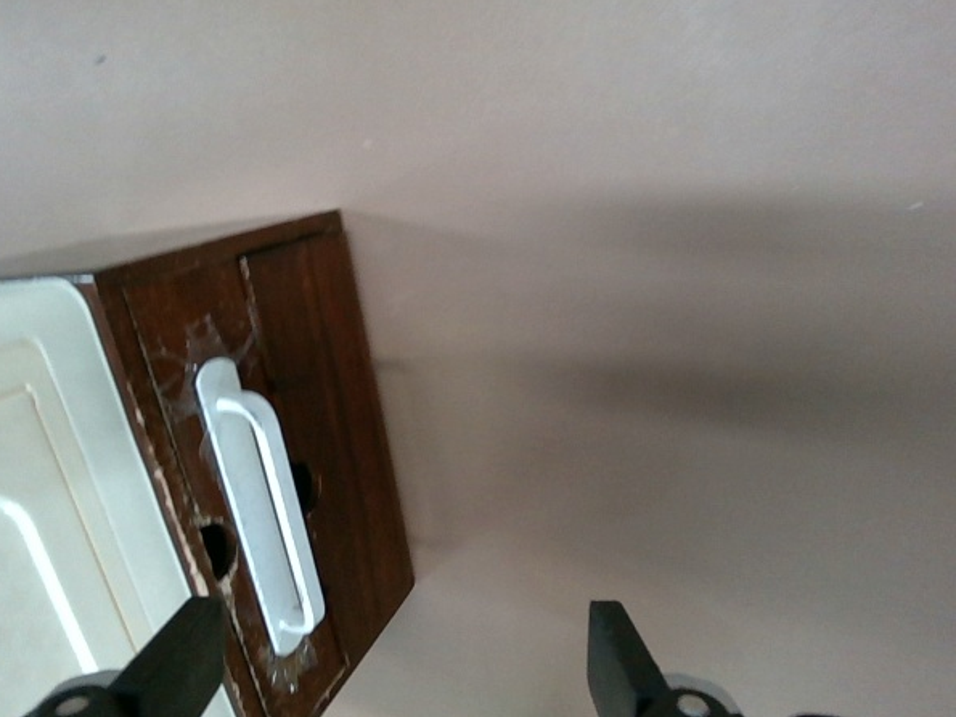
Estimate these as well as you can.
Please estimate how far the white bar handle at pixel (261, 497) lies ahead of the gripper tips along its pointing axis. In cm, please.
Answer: 22.0 centimetres
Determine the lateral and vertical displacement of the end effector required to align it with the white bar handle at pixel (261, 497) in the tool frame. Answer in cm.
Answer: 10.3 centimetres left; 5.9 centimetres down
